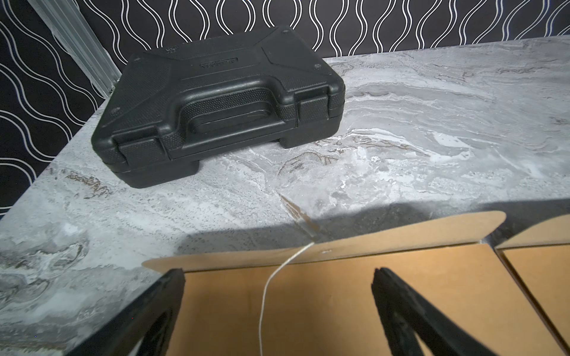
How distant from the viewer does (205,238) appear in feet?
0.548

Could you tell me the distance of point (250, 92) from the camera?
0.198 m

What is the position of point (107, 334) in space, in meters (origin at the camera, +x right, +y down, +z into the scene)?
(-0.053, 0.047, 0.061)

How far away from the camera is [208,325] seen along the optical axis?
0.415 feet

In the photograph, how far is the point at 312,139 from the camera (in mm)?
220

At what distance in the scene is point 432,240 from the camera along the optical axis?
13.9 centimetres

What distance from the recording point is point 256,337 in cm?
12.1

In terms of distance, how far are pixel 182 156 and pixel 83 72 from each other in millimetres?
294

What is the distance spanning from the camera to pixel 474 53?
1.119 feet

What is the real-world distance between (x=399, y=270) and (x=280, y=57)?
0.713 feet

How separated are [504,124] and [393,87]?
0.128 metres

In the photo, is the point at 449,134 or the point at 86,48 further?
the point at 86,48

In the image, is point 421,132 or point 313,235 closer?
point 313,235

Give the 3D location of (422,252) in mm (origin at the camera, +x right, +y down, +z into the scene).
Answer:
(102, 57, 144)

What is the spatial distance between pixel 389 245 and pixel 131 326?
0.145m

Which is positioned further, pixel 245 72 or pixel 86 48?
pixel 86 48

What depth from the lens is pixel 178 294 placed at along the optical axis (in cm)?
9.5
